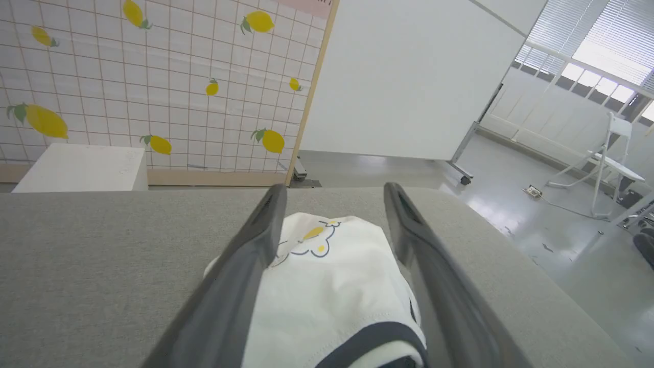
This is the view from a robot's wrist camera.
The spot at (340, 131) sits 120.1 cm from the camera.
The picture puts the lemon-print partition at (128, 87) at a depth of 63.3 cm.
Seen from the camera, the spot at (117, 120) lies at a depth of 66.5 cm.
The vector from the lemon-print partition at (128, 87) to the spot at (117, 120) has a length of 10.1 cm.
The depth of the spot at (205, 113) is 74.4 cm.
